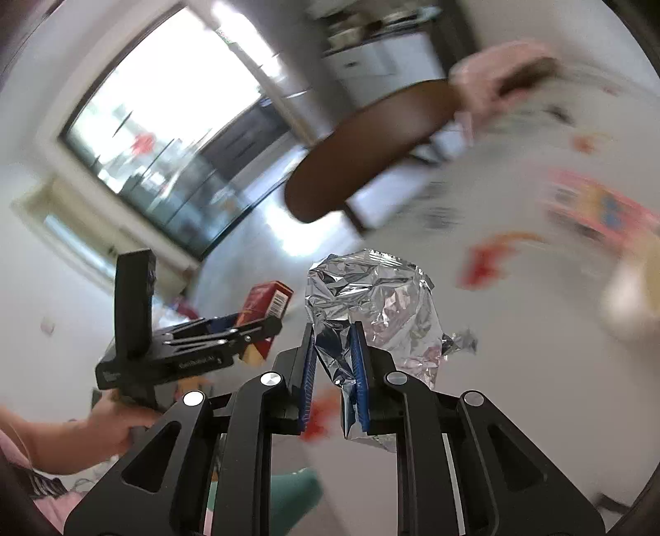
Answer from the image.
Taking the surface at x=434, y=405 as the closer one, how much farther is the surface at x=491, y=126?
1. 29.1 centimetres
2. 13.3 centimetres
1. 29.1 centimetres

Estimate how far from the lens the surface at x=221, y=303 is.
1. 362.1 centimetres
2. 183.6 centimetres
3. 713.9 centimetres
2. 183.6 centimetres

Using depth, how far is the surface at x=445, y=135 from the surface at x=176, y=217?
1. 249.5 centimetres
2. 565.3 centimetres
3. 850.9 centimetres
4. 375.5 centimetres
1. 249.5 centimetres

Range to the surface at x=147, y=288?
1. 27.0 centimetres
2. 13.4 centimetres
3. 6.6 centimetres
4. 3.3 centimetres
2. 13.4 centimetres

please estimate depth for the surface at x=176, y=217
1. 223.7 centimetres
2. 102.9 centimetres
1. 223.7 centimetres

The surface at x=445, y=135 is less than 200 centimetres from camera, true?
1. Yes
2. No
1. Yes

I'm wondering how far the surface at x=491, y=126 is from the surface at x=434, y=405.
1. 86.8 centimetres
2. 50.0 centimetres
2. 50.0 centimetres

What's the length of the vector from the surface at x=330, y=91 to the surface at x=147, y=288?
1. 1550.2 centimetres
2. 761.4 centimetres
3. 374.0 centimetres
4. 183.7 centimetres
4. 183.7 centimetres

